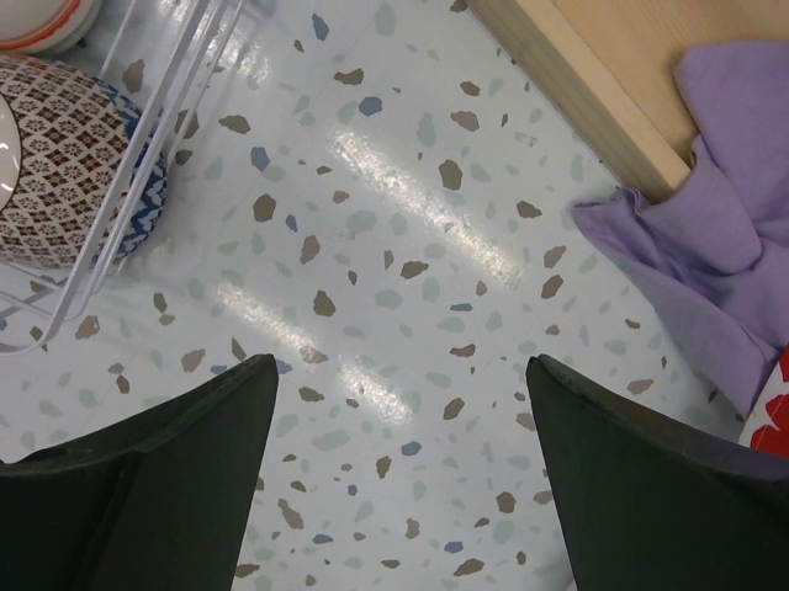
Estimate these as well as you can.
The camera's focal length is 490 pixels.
Q1. To push the purple cloth at (705, 253) off the farther of the photo's left and right edges, which side of it do I poke, left or right?
A1. right

Q2. Is it false that the shallow wooden box at (612, 83) sits left of the photo's centre?
A2. yes

Q3. If the camera pans left, will the shallow wooden box at (612, 83) drift toward the middle of the frame?
A3. no

Q4. Hooking the dish rack at (195, 43) and towing it rightward across the picture would take it which way, away from the centre or toward the centre?
A4. toward the centre

